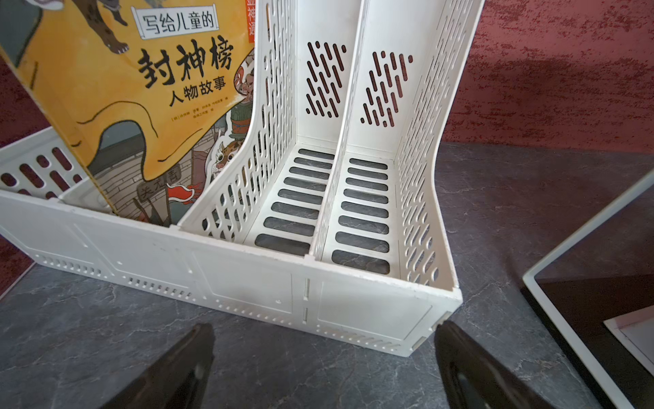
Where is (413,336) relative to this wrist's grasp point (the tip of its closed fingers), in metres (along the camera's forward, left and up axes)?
(0.056, -0.059, -0.031)

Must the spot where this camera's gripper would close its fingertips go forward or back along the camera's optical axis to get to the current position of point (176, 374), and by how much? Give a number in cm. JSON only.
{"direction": "back", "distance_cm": 2.3}

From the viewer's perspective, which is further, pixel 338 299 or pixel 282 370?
pixel 282 370

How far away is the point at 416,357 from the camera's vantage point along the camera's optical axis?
0.18 metres

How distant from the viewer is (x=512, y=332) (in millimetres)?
199

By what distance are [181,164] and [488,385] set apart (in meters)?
0.22

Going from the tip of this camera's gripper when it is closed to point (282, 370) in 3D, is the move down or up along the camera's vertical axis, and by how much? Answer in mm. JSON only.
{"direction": "down", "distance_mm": 63}

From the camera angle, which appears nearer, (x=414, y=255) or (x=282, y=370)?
(x=282, y=370)

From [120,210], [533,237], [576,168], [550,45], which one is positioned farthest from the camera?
[576,168]

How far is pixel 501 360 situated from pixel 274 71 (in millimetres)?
306

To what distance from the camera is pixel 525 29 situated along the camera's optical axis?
35.0 centimetres

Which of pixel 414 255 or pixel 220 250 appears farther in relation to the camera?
pixel 414 255

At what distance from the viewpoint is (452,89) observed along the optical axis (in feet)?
0.57

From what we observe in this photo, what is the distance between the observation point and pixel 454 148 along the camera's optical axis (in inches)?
16.15

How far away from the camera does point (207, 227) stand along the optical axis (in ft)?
0.55

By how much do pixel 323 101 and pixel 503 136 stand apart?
0.40m

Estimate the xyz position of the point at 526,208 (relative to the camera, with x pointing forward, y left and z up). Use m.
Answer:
(0.314, -0.277, -0.006)

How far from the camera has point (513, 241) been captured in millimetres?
270

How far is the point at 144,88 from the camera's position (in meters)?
0.15

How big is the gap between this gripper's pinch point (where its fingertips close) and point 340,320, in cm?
6.6

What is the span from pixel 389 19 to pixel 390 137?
0.428 feet

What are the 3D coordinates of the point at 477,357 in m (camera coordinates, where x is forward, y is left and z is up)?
(0.071, -0.048, -0.045)

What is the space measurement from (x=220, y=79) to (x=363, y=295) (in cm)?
19.0

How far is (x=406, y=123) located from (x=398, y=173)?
0.06 metres

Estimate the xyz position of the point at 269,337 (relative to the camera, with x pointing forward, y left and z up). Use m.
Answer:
(0.179, 0.043, -0.098)

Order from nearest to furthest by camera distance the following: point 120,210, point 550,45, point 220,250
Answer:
point 220,250 → point 120,210 → point 550,45

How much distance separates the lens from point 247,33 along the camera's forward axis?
19.3cm
